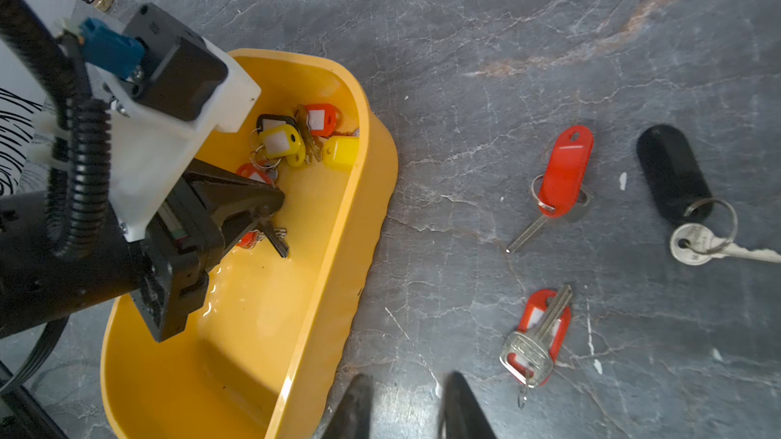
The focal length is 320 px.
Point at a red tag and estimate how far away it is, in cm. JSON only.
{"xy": [572, 146], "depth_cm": 17.4}
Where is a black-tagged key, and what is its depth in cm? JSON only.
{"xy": [675, 178], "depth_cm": 15.8}
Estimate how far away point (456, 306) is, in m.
0.196
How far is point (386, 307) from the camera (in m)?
0.214
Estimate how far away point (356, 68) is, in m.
0.258
